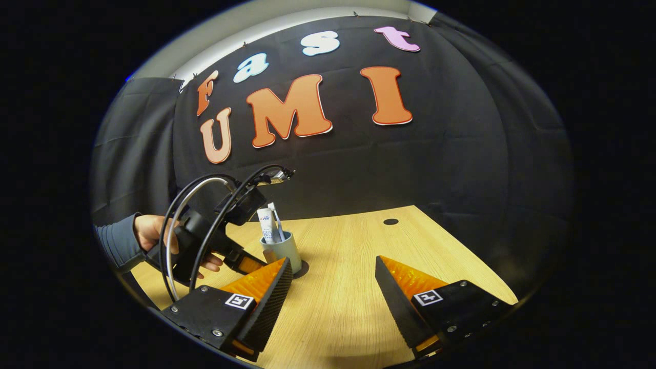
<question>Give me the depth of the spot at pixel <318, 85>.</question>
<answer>55.0 centimeters.</answer>
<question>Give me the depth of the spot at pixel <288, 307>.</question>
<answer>23.1 centimeters.</answer>
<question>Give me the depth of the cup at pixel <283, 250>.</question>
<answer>33.0 centimeters.</answer>
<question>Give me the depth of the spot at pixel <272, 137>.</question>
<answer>65.9 centimeters.</answer>
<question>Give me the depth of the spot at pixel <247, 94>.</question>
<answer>61.9 centimeters.</answer>
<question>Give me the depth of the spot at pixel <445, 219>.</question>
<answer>58.7 centimeters.</answer>
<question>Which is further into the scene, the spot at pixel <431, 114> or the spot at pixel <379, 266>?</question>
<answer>The spot at pixel <431, 114>.</answer>
